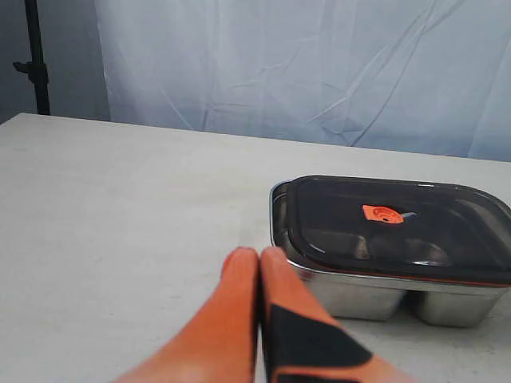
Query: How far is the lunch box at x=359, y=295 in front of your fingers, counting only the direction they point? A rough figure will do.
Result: 18 cm
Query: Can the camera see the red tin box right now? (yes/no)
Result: no
